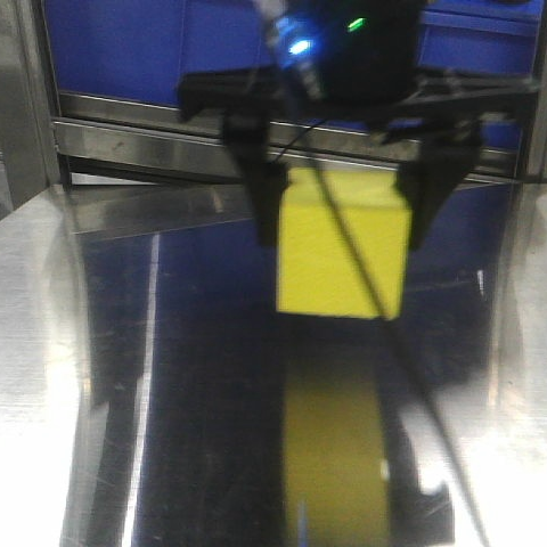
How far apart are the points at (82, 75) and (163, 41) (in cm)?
11.9
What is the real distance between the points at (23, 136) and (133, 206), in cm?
15.3
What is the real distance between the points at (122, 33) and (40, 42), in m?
0.11
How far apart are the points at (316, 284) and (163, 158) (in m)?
0.45
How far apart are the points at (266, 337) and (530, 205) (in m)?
0.47
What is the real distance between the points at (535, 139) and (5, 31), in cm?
61.9
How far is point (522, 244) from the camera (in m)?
0.70
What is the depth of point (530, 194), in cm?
67.5
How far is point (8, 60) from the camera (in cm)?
63.8
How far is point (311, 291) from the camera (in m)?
0.28
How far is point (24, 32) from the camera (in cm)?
63.4
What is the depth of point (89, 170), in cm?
76.6
